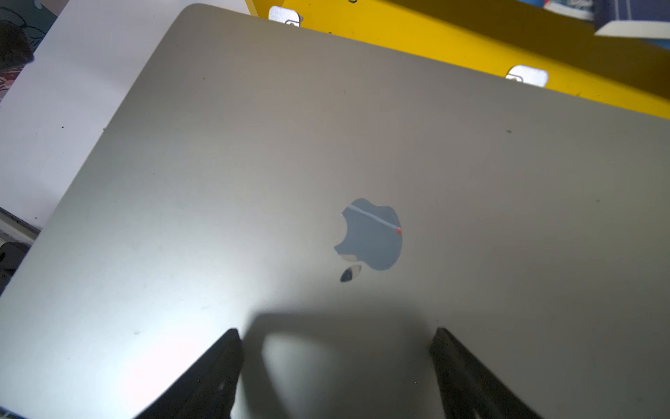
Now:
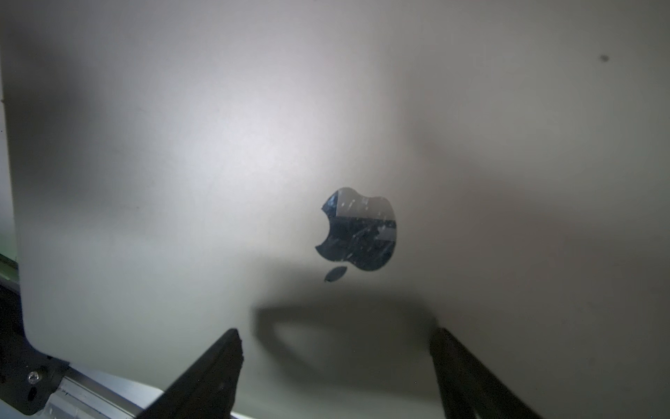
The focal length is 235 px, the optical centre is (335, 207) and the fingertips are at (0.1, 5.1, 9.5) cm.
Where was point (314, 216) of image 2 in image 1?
[334, 221]
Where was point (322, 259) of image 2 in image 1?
[339, 259]
